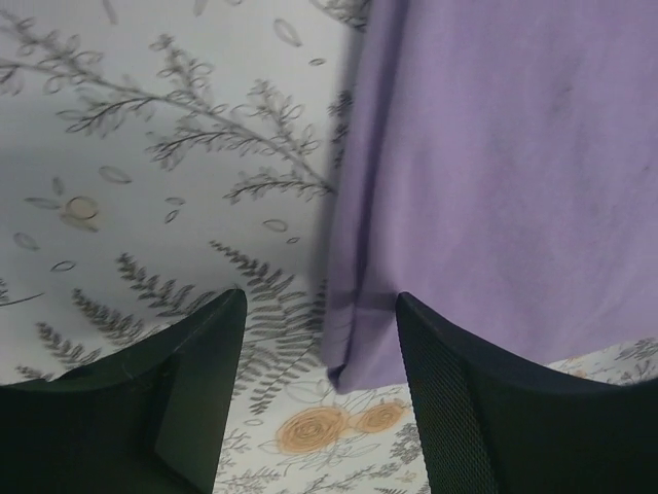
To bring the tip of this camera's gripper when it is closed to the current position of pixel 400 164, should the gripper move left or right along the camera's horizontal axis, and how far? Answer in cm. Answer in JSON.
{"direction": "right", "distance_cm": 2.6}

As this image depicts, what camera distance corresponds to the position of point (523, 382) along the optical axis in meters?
0.068

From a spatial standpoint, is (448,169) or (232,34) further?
(448,169)

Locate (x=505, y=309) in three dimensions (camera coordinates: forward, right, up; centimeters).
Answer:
(16.9, 7.8, -2.5)

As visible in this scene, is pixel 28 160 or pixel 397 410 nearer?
pixel 28 160

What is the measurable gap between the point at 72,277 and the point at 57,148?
42mm

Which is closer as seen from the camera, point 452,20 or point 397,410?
point 452,20

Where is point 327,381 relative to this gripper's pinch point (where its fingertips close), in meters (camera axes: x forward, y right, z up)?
(0.045, 0.005, -0.045)

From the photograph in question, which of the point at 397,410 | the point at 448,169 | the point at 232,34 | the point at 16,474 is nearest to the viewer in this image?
the point at 16,474

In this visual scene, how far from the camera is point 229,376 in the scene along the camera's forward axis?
13.1cm

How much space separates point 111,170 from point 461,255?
0.121m

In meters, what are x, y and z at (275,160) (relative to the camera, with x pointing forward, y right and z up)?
(0.126, -0.014, 0.028)

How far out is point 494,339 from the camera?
0.178 metres

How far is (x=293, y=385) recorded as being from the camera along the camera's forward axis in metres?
0.188

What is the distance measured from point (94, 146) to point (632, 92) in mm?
160

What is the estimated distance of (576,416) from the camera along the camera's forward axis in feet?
0.152

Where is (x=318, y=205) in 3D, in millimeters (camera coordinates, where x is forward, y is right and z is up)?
(140, -1, 16)

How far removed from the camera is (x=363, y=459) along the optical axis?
0.249m

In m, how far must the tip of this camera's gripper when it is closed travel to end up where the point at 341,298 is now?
0.009

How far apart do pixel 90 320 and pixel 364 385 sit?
0.358 ft

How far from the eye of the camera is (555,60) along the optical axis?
4.51 inches

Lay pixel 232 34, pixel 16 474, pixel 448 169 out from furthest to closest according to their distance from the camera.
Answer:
pixel 448 169, pixel 232 34, pixel 16 474

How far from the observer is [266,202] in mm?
133

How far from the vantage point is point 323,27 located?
11.0 cm

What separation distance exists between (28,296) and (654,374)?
0.416m

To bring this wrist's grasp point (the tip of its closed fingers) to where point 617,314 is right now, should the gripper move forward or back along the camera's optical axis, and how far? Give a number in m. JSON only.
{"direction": "forward", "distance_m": 0.034}

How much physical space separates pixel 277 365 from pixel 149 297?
0.215 ft
